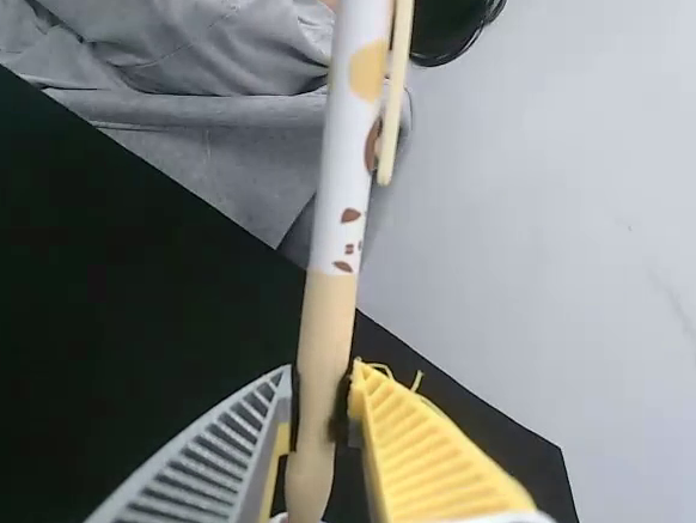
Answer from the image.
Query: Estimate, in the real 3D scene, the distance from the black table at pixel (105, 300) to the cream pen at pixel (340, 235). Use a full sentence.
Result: distance from the black table at pixel (105, 300) to the cream pen at pixel (340, 235) is roughly 10.0 inches
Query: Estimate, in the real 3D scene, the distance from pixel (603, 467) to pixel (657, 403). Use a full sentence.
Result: distance from pixel (603, 467) to pixel (657, 403) is roughly 4.2 inches
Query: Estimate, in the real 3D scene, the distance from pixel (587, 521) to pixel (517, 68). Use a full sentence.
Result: distance from pixel (587, 521) to pixel (517, 68) is roughly 35.2 inches
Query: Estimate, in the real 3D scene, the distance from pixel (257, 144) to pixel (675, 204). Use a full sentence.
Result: distance from pixel (257, 144) to pixel (675, 204) is roughly 25.8 inches
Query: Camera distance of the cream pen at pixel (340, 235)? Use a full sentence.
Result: The camera sees the cream pen at pixel (340, 235) at a depth of 5.1 inches.
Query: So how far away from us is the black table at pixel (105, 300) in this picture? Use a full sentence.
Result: Along the camera's viewing axis, the black table at pixel (105, 300) is 13.2 inches out.
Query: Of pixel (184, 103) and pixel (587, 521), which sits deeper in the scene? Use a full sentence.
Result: Depth comparison of pixel (184, 103) and pixel (587, 521): the farther is pixel (587, 521).
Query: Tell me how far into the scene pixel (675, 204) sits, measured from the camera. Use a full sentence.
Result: The picture puts pixel (675, 204) at a depth of 32.0 inches.
